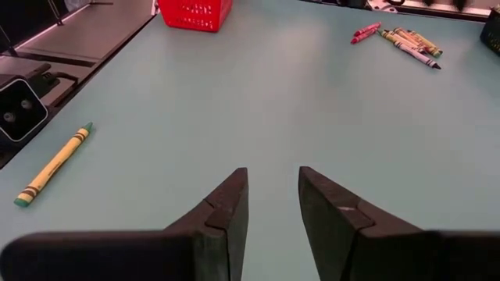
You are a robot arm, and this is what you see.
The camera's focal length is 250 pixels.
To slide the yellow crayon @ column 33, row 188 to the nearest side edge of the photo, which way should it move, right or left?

left

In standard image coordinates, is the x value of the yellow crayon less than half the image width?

yes

